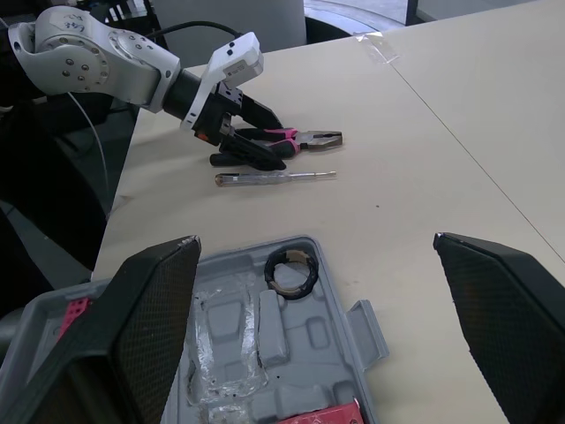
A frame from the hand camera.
At what distance from the camera does pixel (x=387, y=233) appear? Answer: 327 mm
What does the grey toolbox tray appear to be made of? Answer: It appears to be made of moulded plastic.
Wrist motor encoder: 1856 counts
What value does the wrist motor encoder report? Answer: The wrist motor encoder reports 1856 counts.
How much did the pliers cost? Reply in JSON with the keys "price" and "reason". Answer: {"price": null, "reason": "The photo does not show what the pliers cost."}
What's the depth to pixel (x=408, y=285)? Answer: 287 mm
The black tape roll at (x=291, y=273): less than 700 mm from camera? Answer: yes
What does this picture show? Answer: A white and black robot arm reaches toward pliers and a screwdriver-like tool on a pale tabletop, with an open grey toolbox holding a black ring-shaped roll in the foreground.
